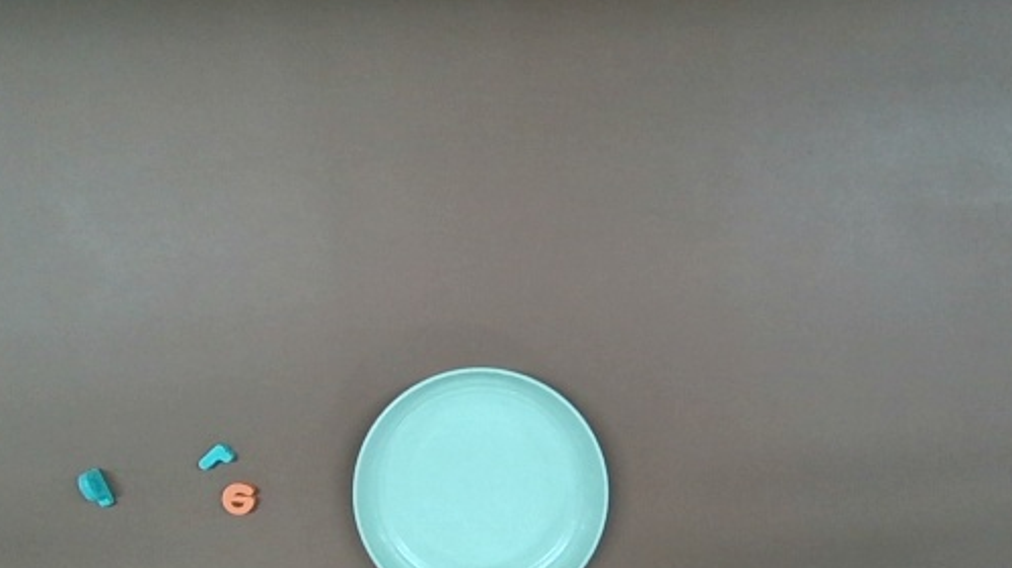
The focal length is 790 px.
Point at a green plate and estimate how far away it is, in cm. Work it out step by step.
Position in the image: (479, 469)
Endpoints: (353, 492), (607, 492)
Apparent size = 607 - 353 = 254 px
True size ≈ 19.8 cm
Distance = focal length × true size / apparent size = 790 × 19.8 / 254 = 61.6 cm
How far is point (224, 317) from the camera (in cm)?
62.0
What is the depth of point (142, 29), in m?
0.60
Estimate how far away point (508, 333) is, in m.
0.62
